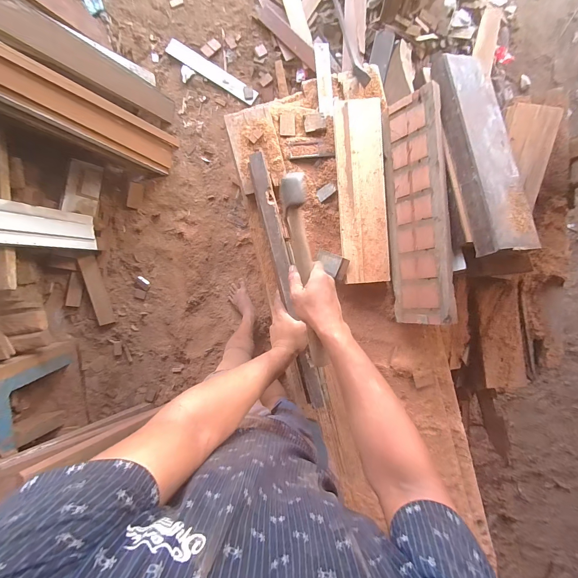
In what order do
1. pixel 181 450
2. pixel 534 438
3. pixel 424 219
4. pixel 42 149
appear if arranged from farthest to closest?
pixel 534 438 → pixel 42 149 → pixel 424 219 → pixel 181 450

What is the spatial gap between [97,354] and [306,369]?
1.29m

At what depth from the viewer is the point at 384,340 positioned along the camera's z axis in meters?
0.73

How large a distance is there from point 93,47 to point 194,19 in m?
0.49

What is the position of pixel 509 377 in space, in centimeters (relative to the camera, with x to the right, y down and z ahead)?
(63.1, 25.2, 81.0)

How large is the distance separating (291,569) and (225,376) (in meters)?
0.28

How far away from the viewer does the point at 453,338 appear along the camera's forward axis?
2.645ft

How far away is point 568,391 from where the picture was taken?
1526 millimetres

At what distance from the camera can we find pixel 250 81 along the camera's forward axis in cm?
129.4

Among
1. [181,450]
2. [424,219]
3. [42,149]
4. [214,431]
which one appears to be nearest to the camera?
[181,450]

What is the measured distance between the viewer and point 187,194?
4.365 ft

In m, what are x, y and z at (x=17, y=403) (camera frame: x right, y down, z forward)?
(-1.131, 0.475, 1.179)

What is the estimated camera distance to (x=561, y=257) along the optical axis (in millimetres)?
794

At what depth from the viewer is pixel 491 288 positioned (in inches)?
30.95

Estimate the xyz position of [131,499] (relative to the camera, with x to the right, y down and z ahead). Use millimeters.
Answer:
(-130, 174, 233)

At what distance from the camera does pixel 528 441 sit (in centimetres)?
150.2

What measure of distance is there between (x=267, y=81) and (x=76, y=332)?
4.922 feet

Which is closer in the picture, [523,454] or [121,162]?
[121,162]

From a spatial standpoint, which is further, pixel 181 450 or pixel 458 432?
pixel 458 432

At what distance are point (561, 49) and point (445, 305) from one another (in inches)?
67.54

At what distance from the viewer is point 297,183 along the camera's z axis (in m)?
0.48

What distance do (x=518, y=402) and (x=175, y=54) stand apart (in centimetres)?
238.8

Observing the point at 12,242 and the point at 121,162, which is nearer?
the point at 12,242
